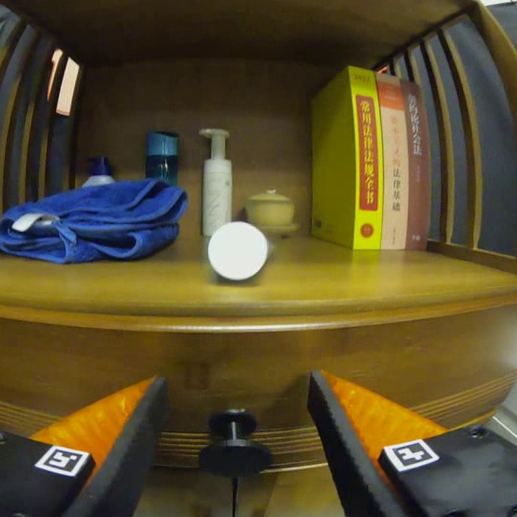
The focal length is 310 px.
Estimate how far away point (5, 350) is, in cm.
14.4
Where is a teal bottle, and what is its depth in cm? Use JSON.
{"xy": [162, 156], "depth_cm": 43.8}
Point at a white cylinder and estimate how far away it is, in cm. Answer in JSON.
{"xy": [238, 250], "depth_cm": 20.1}
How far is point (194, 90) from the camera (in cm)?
47.1
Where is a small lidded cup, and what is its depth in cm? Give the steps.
Location: (271, 208)
Endpoints: (247, 219), (295, 209)
Apparent span = √((295 − 247)² + (219 − 209)²) = 49 px
Real span ≈ 7.2 cm
Distance from the camera = focal length × real span / apparent span = 310 × 7.2 / 49 = 45.6 cm
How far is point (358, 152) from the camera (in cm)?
34.0
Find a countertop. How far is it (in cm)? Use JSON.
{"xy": [362, 280], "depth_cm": 20.6}
